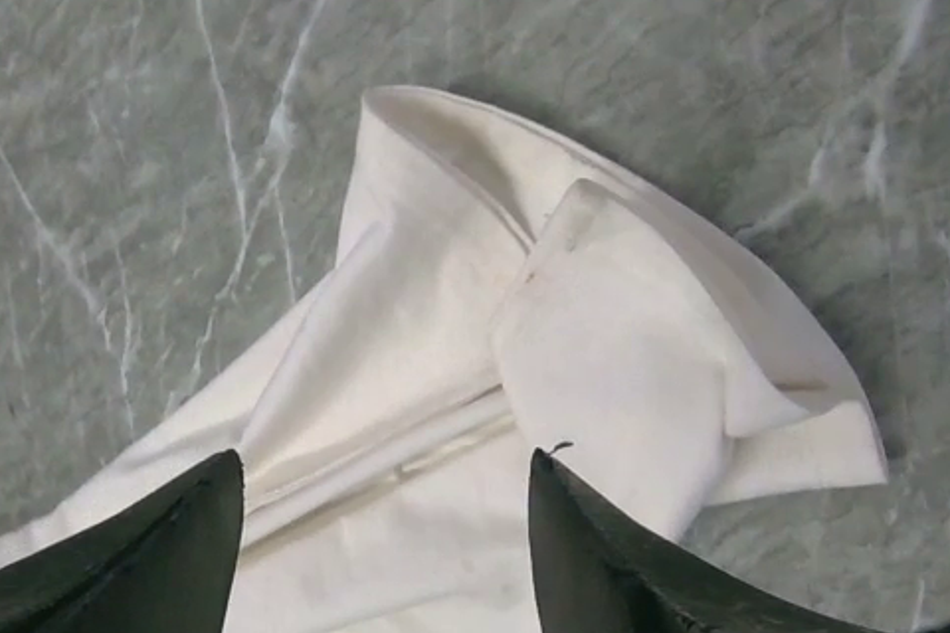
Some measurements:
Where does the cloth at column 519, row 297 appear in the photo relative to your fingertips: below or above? The cloth at column 519, row 297 appears above the fingertips in the photo.
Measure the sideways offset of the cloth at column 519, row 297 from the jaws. Something like 4.0 cm to the right.
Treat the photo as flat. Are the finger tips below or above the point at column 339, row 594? In the photo, the finger tips are above the point at column 339, row 594.
